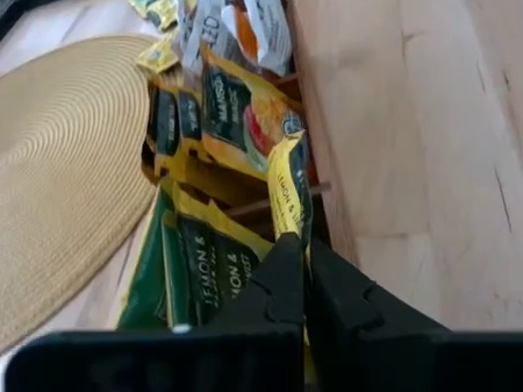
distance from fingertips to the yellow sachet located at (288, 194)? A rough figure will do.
2 centimeters
